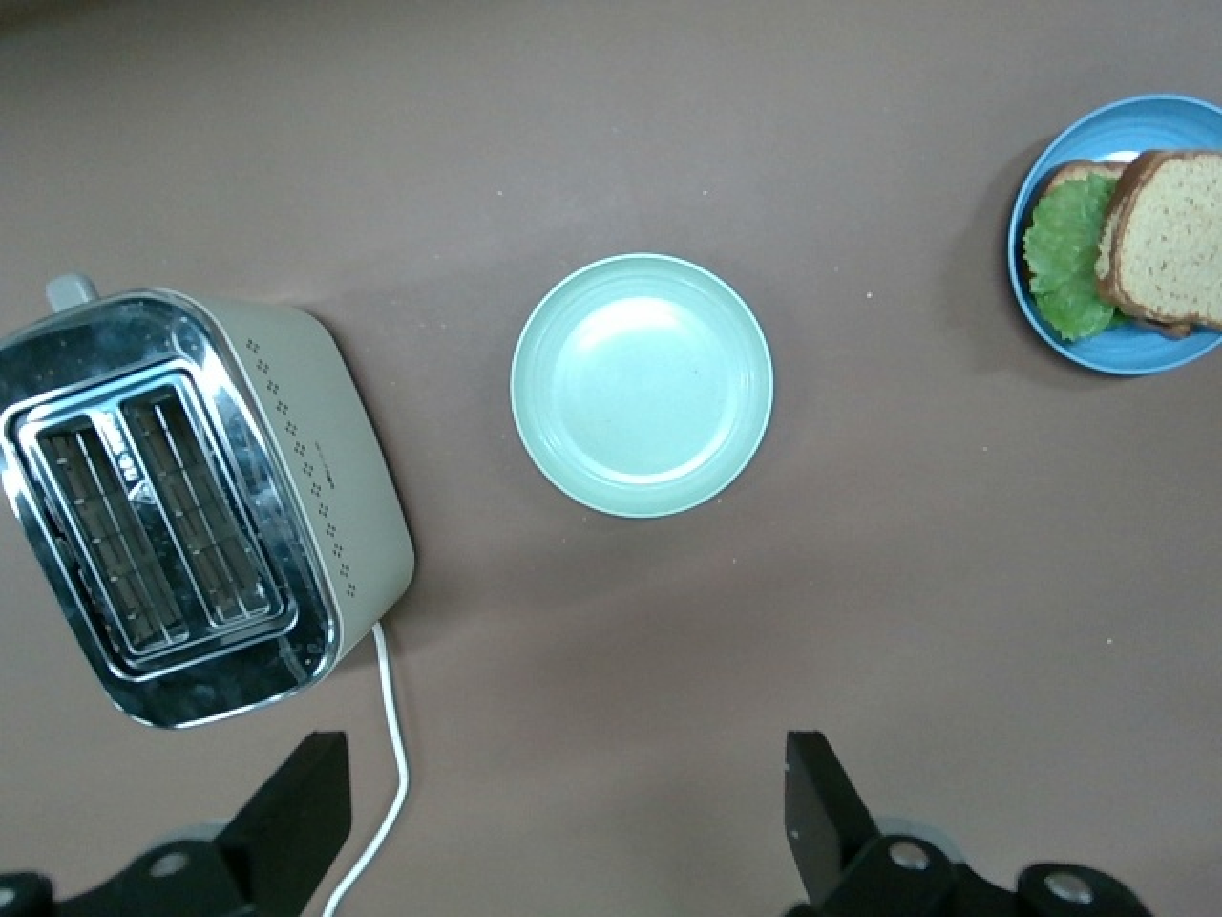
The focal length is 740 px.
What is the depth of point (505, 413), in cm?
59.1
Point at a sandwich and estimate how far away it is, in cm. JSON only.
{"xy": [1121, 239], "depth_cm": 49.6}
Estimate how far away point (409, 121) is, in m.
0.559
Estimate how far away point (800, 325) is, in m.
0.578
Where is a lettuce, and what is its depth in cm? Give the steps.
Location: (1062, 234)
Endpoints: (1068, 181), (1076, 338)
Size in the image = sqrt((1076 - 1068)^2 + (338 - 181)^2) = 157 px
Real size: about 11.2 cm
Distance = focal length * real size / size in the image = 740 * 11.2 / 157 = 52.8 cm
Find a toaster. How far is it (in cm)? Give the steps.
Location: (201, 488)
Endpoints: (119, 295), (288, 694)
Size in the image = sqrt((288 - 119)^2 + (694 - 295)^2) = 433 px
Real size: about 24.4 cm
Distance = focal length * real size / size in the image = 740 * 24.4 / 433 = 41.7 cm
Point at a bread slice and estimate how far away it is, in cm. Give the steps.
Location: (1159, 247)
Endpoints: (1158, 151), (1158, 321)
Size in the image = 321 - 151 = 170 px
Real size: about 11.4 cm
Distance = focal length * real size / size in the image = 740 * 11.4 / 170 = 49.6 cm
